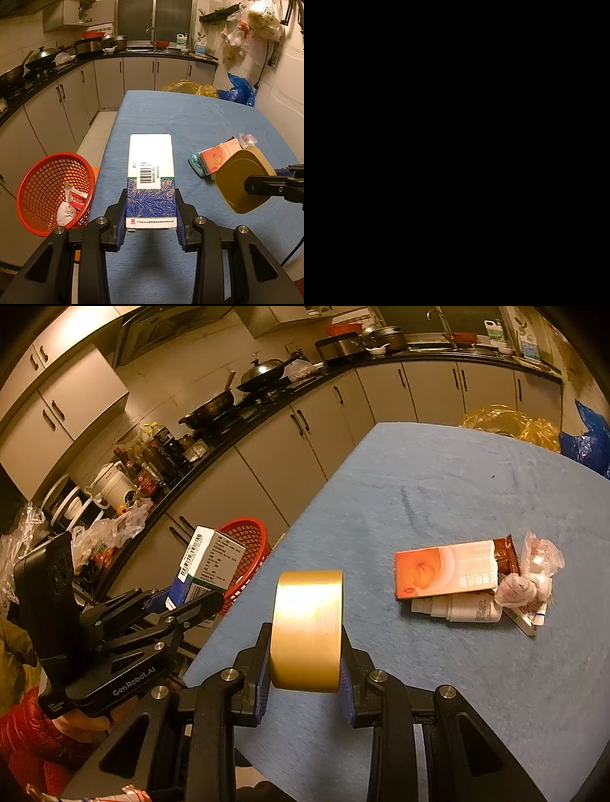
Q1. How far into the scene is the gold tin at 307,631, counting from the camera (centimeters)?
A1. 10.4 cm

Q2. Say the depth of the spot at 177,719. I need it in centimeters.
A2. 6.3 cm

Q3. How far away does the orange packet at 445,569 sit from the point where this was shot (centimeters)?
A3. 18.3 cm

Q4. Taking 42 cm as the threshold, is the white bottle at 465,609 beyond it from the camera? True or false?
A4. false

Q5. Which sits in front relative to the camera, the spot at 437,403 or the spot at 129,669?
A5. the spot at 129,669

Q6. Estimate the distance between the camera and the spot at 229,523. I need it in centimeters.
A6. 47.9 cm

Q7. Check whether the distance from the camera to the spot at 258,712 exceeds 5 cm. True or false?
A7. true

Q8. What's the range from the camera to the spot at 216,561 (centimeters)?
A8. 17.3 cm

